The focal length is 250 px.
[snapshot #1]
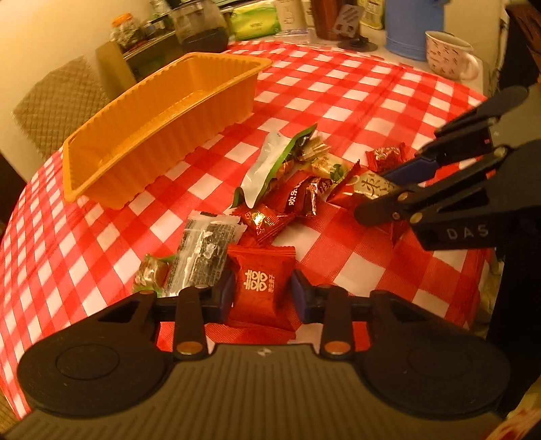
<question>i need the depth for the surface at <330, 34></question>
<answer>roughly 450 millimetres</answer>
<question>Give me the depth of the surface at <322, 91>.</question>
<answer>roughly 312 millimetres</answer>
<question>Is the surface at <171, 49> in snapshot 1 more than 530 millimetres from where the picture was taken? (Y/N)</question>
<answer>Y</answer>
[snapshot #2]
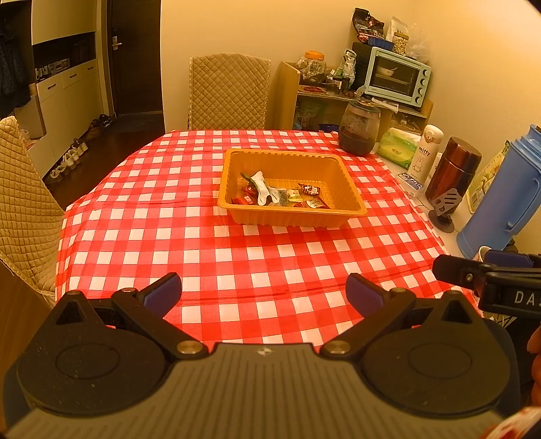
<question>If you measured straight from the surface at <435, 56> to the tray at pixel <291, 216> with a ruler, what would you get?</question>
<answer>roughly 1507 millimetres</answer>
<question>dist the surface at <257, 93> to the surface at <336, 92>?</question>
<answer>roughly 422 millimetres</answer>
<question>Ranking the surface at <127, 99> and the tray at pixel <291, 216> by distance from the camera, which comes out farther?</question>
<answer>the surface at <127, 99></answer>
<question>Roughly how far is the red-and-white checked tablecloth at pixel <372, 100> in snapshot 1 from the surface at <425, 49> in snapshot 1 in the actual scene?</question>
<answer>roughly 234 millimetres</answer>
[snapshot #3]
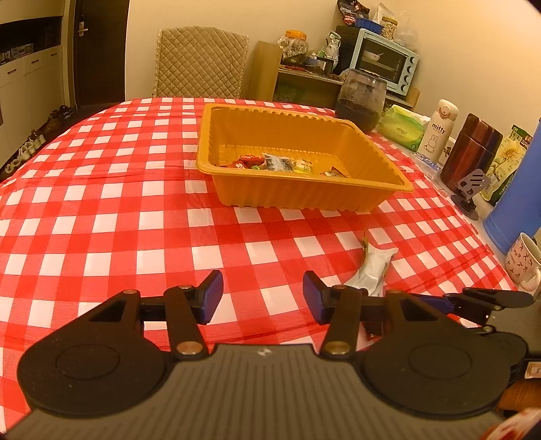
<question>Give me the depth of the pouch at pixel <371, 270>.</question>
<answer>roughly 223 millimetres</answer>
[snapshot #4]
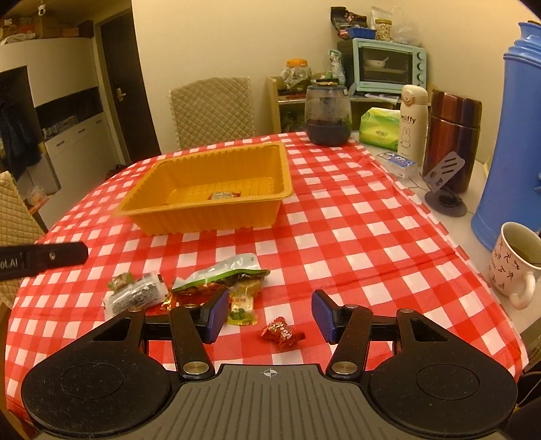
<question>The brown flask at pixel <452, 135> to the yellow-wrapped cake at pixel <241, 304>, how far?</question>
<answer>roughly 457 millimetres</answer>
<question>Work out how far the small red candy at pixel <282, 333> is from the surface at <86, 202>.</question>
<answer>roughly 630 millimetres</answer>
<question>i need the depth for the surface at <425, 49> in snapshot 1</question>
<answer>roughly 322 millimetres</answer>
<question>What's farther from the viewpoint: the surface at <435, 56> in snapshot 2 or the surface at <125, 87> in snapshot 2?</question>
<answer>the surface at <125, 87> in snapshot 2</answer>
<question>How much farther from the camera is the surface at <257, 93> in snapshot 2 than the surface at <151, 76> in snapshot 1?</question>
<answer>914 millimetres</answer>
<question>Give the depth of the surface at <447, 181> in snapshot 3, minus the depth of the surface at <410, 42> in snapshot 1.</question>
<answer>173 millimetres</answer>
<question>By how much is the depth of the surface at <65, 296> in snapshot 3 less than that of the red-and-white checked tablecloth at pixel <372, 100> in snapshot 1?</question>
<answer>115 millimetres</answer>
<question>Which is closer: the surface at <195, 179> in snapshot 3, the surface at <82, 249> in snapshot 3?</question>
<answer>the surface at <82, 249> in snapshot 3</answer>
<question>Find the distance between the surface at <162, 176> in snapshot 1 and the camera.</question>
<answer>roughly 272 millimetres</answer>
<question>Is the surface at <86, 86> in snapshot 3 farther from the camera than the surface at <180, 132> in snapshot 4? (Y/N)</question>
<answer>Y</answer>
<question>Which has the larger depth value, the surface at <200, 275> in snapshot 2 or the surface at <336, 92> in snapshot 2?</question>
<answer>the surface at <336, 92> in snapshot 2</answer>
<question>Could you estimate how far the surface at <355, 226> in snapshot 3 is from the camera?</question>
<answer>roughly 310 millimetres</answer>
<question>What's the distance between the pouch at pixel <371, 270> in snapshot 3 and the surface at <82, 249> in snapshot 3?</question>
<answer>roughly 288 millimetres</answer>
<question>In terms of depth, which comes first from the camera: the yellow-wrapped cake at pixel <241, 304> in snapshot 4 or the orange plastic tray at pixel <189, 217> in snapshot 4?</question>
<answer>the yellow-wrapped cake</answer>
